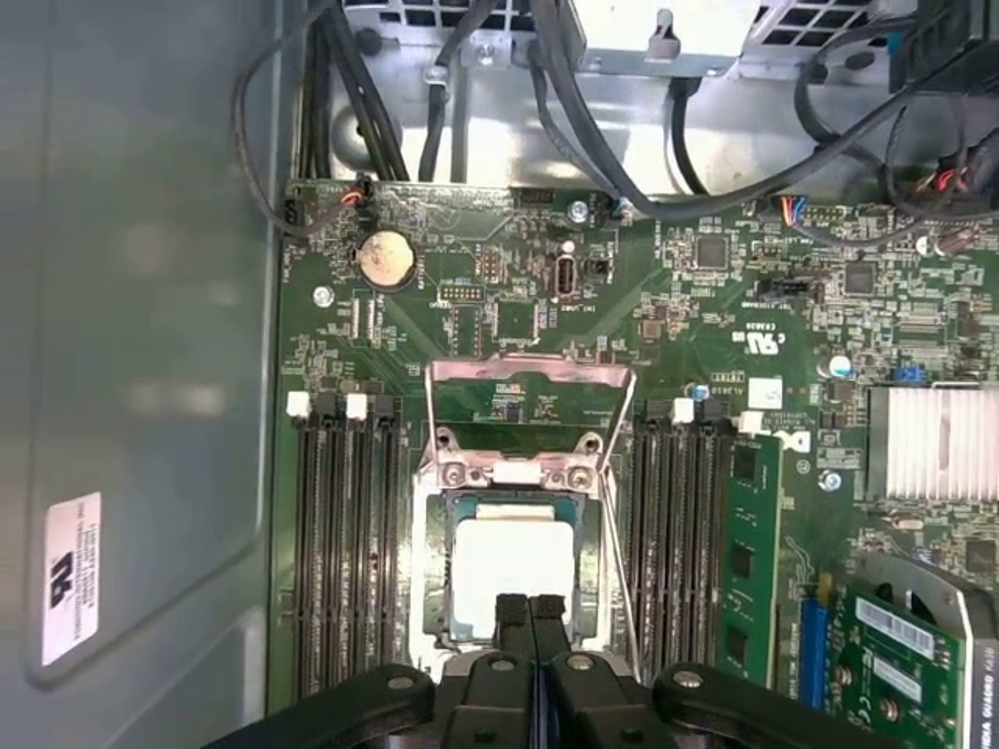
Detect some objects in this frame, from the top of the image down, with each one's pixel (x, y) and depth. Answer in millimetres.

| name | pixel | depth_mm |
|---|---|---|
| black cable | [553, 50] | 165 |
| black cable | [242, 80] | 191 |
| black cable | [681, 89] | 241 |
| black cable | [370, 100] | 240 |
| black cable | [804, 108] | 224 |
| black cable | [319, 131] | 245 |
| black cable | [431, 149] | 244 |
| black cable | [376, 150] | 242 |
| black cable | [305, 156] | 243 |
| black cable | [982, 164] | 235 |
| black cable | [932, 212] | 224 |
| green motherboard | [756, 348] | 236 |
| silver heat sink | [927, 443] | 226 |

